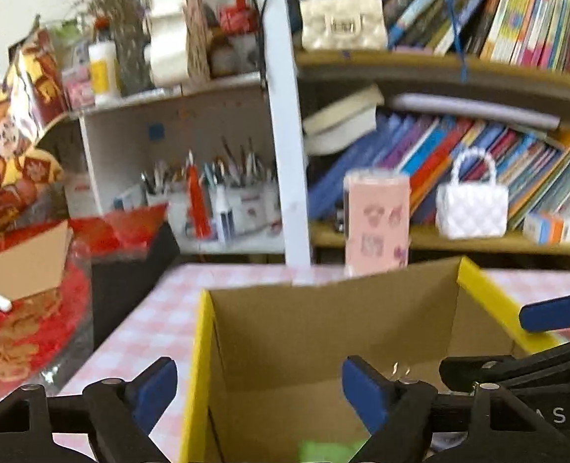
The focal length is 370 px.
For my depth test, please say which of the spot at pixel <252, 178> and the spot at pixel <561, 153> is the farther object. Looks like the spot at pixel <252, 178>.
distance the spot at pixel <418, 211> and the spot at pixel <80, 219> They're about 64.6 cm apart.
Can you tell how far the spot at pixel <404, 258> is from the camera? I'd estimate 45.8 cm.
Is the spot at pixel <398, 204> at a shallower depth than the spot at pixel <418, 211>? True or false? True.
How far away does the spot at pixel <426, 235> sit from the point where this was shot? It's about 57.3 cm away.
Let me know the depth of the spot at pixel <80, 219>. Maybe 67.5 cm.
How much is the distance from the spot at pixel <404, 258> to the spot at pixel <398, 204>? Looks like 7.5 cm.
